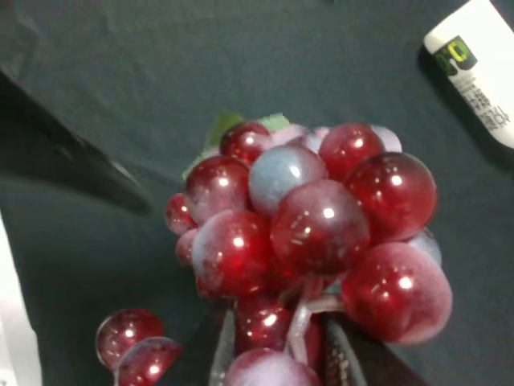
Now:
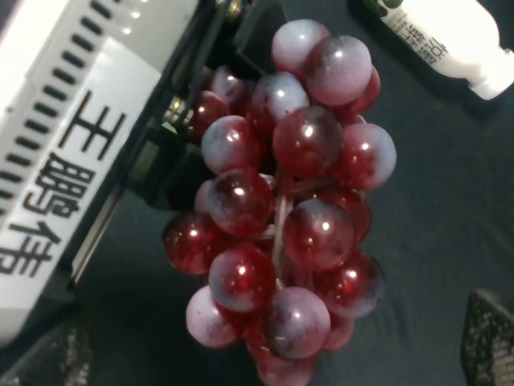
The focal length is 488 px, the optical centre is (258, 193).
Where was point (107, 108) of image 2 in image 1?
moved
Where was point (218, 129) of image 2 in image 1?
moved
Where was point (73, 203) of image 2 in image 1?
moved
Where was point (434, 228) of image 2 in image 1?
[465, 292]
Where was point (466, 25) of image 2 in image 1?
out of view
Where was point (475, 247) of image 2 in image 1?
[502, 318]
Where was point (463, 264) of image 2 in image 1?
[488, 333]
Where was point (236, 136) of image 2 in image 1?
moved
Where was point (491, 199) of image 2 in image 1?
out of view
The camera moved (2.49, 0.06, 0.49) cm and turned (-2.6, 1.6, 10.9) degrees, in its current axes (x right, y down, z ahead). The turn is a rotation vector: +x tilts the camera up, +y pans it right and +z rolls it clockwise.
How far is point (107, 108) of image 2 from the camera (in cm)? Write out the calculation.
In image 1: it moved, so can't triangulate
Depth by eye ≈ 8.3 cm
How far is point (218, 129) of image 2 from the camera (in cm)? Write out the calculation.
In image 1: it moved, so can't triangulate
Depth by eye ≈ 14.9 cm
